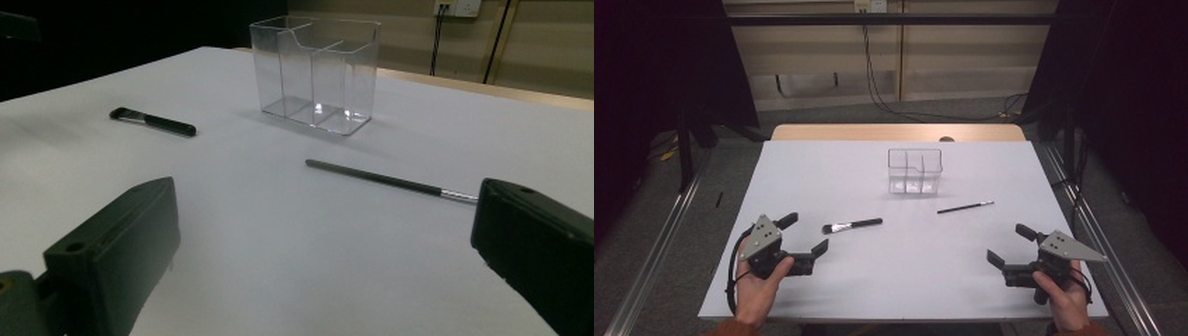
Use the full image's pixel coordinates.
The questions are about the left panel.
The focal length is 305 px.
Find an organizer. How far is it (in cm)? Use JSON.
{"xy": [315, 73], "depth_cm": 29.6}
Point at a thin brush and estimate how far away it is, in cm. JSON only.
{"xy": [392, 184], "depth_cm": 24.4}
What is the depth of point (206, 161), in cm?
29.0
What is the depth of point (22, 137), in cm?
35.7
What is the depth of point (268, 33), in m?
0.31
